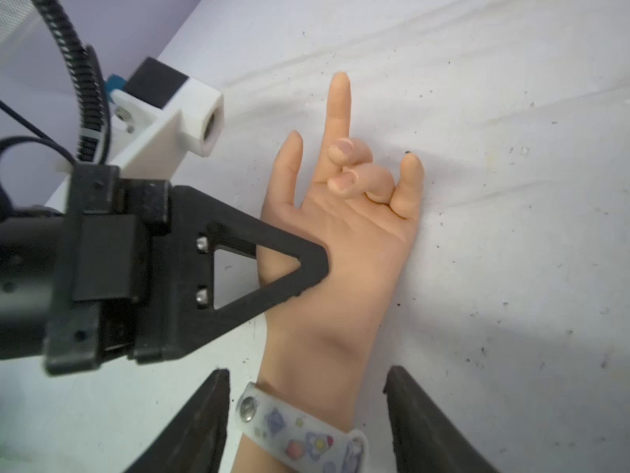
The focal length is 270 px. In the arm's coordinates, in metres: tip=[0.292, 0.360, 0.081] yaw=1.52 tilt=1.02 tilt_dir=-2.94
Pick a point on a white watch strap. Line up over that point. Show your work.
White watch strap: at (300, 436)
Spot straight below the gripper: (327, 384)
Gap right in the image ≈ -0.009 m
Gap up in the image ≈ -0.016 m
Image right, in the arm's axes = (cos(yaw), sin(yaw)) = (cos(1.52), sin(1.52)) = (0.051, 0.999)
Image up, in the arm's axes = (-sin(yaw), cos(yaw)) = (-0.999, 0.051)
Move = gap right * image right + gap up * image up = -0.009 * (0.051, 0.999) + (-0.016) * (-0.999, 0.051) = (0.016, -0.010) m
Target = tip + move = (0.292, 0.360) + (0.016, -0.010) = (0.308, 0.350) m
Length of the move = sqrt(0.016^2 + (-0.010)^2) = 0.019 m
Already lined up (within 0.02 m)? 0.019 < 0.02, so yes
